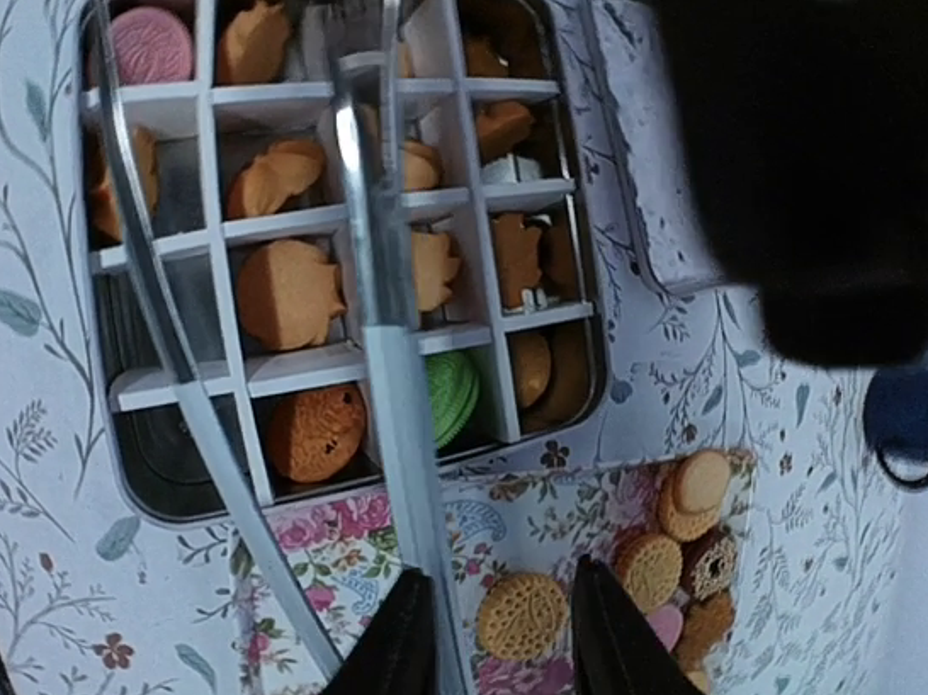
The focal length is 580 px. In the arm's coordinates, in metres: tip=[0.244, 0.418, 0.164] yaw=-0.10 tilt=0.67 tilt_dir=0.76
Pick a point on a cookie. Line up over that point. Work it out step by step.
Cookie: at (524, 609)
Where the gripper would land: (502, 588)
Error right in the picture: about 0.081 m
Error up in the picture: about -0.090 m
Picture right, in the arm's axes = (cos(yaw), sin(yaw)) = (cos(-0.10), sin(-0.10)) = (0.995, -0.100)
Picture up, in the arm's axes = (-sin(yaw), cos(yaw)) = (0.100, 0.995)
Move = error right * picture right + error up * picture up = 0.081 * (0.995, -0.100) + (-0.090) * (0.100, 0.995) = (0.072, -0.098) m
New position = tip + move = (0.244, 0.418) + (0.072, -0.098) = (0.316, 0.320) m
Length of the move = sqrt(0.072^2 + (-0.098)^2) = 0.122 m
Lined up before moving (within 0.02 m)? 0.122 >= 0.02, so no
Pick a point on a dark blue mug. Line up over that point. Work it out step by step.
Dark blue mug: at (922, 413)
Where the gripper would land: (502, 588)
Error right in the picture: about 0.418 m
Error up in the picture: about -0.037 m (measured in the arm's xy plane; from this camera angle, the point appears above the landing spot)
Picture right, in the arm's axes = (cos(yaw), sin(yaw)) = (cos(-0.10), sin(-0.10)) = (0.995, -0.100)
Picture up, in the arm's axes = (-sin(yaw), cos(yaw)) = (0.100, 0.995)
Move = error right * picture right + error up * picture up = 0.418 * (0.995, -0.100) + (-0.037) * (0.100, 0.995) = (0.412, -0.079) m
New position = tip + move = (0.244, 0.418) + (0.412, -0.079) = (0.656, 0.339) m
Length of the move = sqrt(0.412^2 + (-0.079)^2) = 0.420 m
Lined up before moving (within 0.02 m)? 0.420 >= 0.02, so no
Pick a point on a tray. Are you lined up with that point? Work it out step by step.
Tray: at (211, 126)
Where the gripper would land: (502, 588)
Error right in the picture: about -0.049 m
Error up in the picture: about 0.110 m
Picture right, in the arm's axes = (cos(yaw), sin(yaw)) = (cos(-0.10), sin(-0.10)) = (0.995, -0.100)
Picture up, in the arm's axes = (-sin(yaw), cos(yaw)) = (0.100, 0.995)
Move = error right * picture right + error up * picture up = -0.049 * (0.995, -0.100) + 0.110 * (0.100, 0.995) = (-0.038, 0.114) m
New position = tip + move = (0.244, 0.418) + (-0.038, 0.114) = (0.206, 0.532) m
Length of the move = sqrt((-0.038)^2 + 0.114^2) = 0.120 m
Lined up (within 0.02 m)? 0.120 >= 0.02, so no
